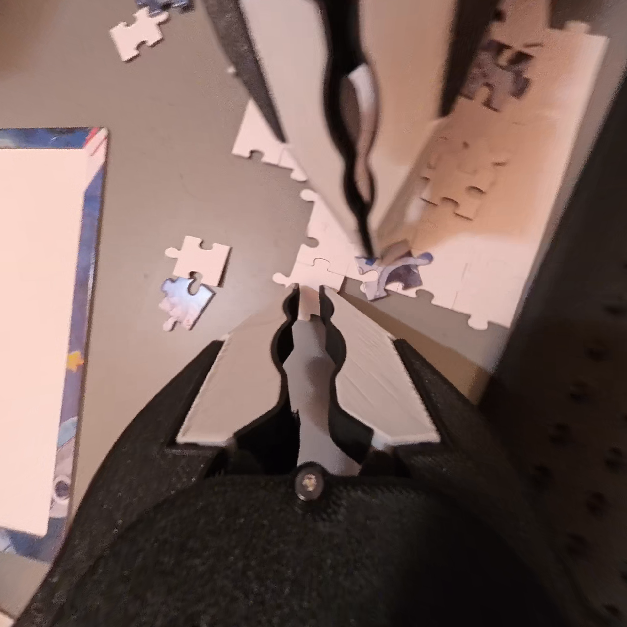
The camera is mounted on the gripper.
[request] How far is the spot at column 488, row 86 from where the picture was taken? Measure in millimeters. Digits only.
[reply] 149
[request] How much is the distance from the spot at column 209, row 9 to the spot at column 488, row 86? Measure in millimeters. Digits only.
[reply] 151
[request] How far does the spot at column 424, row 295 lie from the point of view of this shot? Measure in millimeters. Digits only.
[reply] 151
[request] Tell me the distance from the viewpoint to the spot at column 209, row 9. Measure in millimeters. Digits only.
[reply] 85
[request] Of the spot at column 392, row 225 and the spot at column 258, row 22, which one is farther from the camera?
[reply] spot at column 392, row 225
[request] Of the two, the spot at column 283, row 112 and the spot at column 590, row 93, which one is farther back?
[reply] spot at column 590, row 93
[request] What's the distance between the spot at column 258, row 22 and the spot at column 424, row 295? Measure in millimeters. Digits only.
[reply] 133
